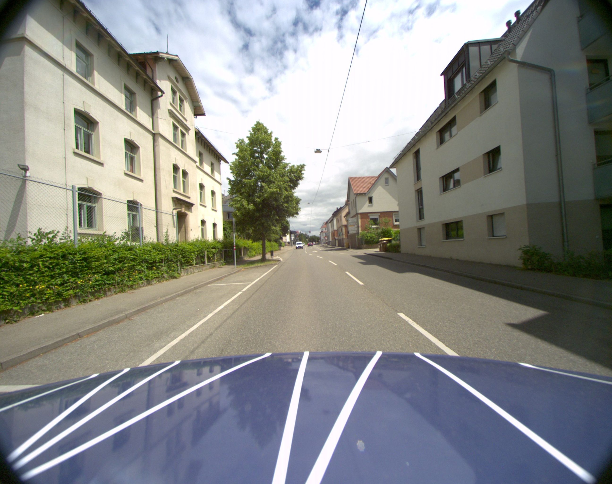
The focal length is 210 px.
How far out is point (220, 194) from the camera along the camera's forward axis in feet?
88.0

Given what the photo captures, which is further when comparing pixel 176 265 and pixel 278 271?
pixel 278 271

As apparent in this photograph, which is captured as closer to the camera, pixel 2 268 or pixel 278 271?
pixel 2 268

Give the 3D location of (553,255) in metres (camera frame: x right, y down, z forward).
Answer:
(9.12, 0.39, 7.96)

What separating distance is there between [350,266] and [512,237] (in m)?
7.10

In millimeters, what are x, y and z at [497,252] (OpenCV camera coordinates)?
(8278, 337, 9343)

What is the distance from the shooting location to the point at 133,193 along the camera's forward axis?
13348 mm

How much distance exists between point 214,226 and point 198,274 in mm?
14274

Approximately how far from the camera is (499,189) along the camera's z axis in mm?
9093

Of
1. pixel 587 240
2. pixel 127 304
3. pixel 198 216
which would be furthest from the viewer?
pixel 198 216

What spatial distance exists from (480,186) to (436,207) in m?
3.51

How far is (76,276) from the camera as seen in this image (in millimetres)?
5809

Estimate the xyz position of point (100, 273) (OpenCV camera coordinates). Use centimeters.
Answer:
(-621, 87, 646)

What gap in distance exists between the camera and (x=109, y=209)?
38.2 ft

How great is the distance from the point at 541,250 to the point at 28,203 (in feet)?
64.0

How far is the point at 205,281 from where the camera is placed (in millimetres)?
9788

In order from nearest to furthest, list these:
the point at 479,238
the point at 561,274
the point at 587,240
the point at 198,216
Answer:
the point at 561,274 < the point at 587,240 < the point at 479,238 < the point at 198,216

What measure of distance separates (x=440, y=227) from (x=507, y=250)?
4533mm

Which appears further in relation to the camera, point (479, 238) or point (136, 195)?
point (136, 195)

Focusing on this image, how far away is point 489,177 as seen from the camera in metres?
9.53

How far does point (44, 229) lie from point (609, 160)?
22.4 meters

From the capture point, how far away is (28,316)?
4.79 metres

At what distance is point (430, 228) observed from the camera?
14.4m
